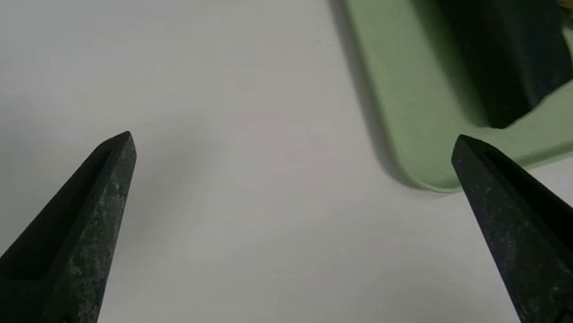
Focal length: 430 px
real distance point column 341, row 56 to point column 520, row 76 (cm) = 10.7
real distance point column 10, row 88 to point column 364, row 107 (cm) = 22.0
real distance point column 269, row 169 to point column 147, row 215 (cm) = 7.9
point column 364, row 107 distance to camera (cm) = 28.1
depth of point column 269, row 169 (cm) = 26.7
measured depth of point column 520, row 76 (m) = 0.258
